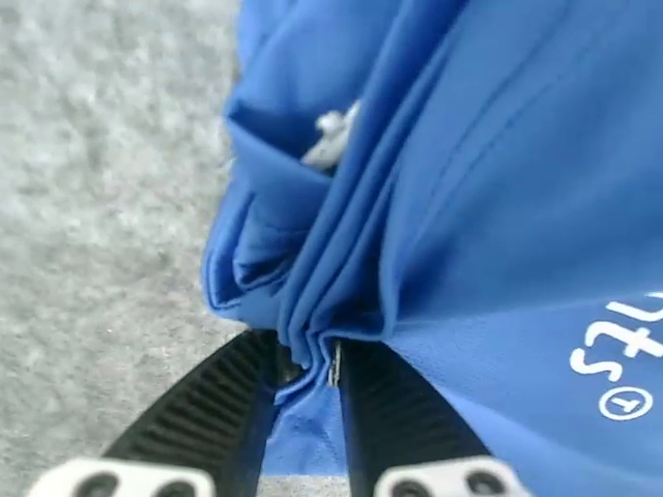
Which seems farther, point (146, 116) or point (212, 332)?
point (212, 332)

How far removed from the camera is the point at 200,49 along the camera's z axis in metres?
0.087

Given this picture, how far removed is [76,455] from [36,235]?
99 mm

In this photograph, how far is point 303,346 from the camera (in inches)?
4.64

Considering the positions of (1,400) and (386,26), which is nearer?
(386,26)

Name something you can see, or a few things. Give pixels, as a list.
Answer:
- blue shirt (496, 207)

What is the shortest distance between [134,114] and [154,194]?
0.018 meters

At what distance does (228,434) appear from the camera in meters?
0.086

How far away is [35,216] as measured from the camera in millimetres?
106

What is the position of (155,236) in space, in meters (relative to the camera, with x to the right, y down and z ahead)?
(-0.044, -0.003, 0.112)

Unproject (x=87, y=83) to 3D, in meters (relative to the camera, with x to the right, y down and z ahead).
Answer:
(-0.048, -0.032, 0.089)

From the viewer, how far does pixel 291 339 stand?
0.378 feet

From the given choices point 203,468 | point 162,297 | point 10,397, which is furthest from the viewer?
point 10,397

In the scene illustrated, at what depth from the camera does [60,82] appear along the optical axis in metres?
0.089

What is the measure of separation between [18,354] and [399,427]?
11.3 centimetres

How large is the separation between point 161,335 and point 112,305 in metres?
0.016

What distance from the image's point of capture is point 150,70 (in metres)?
0.088

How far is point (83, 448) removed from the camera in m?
0.165
